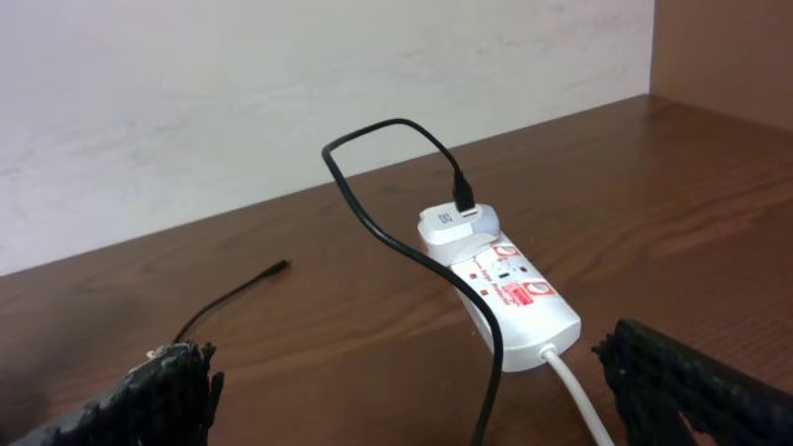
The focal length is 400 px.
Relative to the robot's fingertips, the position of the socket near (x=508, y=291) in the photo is higher.
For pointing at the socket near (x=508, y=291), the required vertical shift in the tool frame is down.
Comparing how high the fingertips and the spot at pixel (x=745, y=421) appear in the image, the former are higher.
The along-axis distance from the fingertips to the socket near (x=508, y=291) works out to 7.2 in.
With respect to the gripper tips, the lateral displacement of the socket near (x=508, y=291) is 3.4 in to the right.
